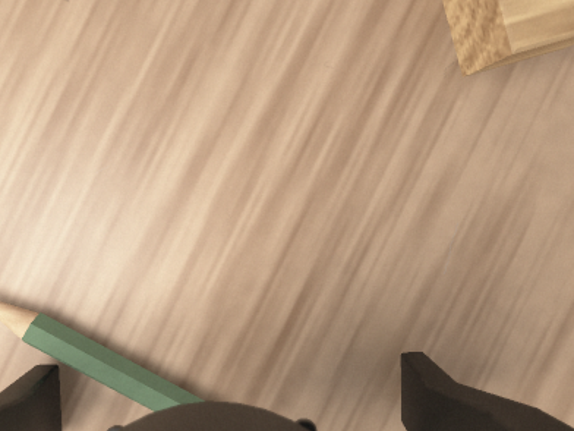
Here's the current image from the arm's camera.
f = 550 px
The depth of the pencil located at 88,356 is 16.1cm.
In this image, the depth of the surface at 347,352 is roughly 17.8cm.
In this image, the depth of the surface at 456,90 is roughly 17.5cm.
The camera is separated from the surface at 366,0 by 17.1cm.
